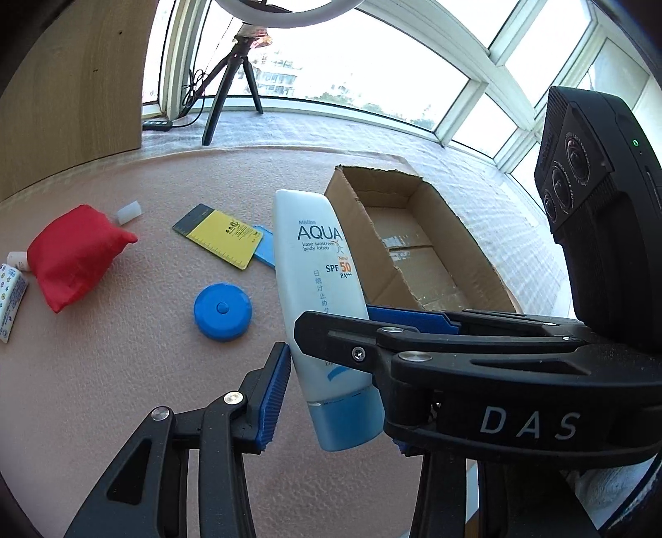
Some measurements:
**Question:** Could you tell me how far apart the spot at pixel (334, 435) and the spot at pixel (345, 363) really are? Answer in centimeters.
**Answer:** 5.0 cm

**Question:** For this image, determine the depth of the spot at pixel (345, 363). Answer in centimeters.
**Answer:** 8.8 cm

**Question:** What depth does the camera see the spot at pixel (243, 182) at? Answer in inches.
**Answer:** 11.9 in

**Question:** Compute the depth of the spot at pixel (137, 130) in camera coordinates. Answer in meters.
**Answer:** 0.253 m

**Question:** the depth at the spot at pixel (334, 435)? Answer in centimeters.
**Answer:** 10.8 cm

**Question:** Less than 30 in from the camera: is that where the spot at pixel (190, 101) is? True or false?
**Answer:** True

